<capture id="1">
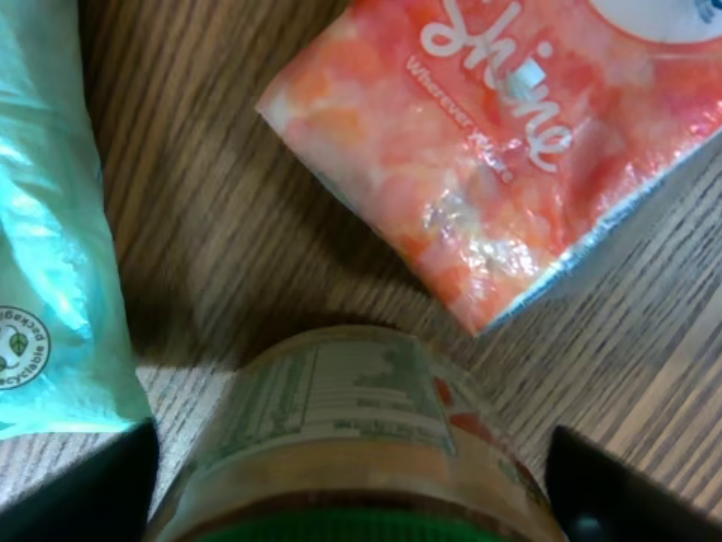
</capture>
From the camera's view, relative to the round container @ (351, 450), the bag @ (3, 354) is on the left.
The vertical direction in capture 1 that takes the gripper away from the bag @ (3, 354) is down.
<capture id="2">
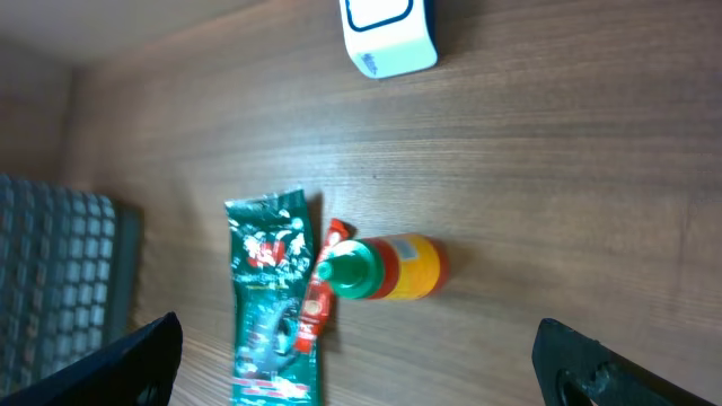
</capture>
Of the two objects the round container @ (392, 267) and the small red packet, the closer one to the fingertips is the round container.
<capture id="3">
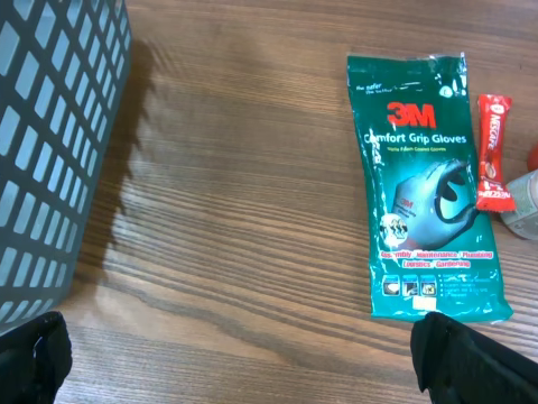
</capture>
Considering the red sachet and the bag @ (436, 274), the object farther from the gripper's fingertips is the red sachet.
